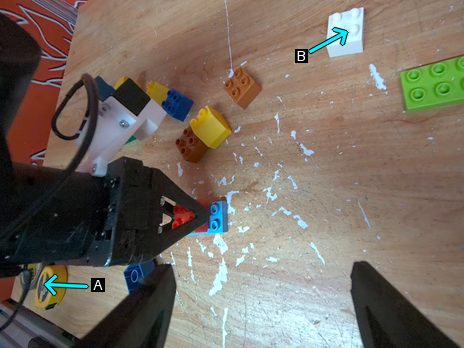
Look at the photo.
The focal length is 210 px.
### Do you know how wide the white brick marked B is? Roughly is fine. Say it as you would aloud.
thirty-two millimetres

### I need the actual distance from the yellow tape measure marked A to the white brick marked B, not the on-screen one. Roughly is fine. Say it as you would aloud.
five hundred sixty-four millimetres

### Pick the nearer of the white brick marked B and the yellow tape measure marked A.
the white brick

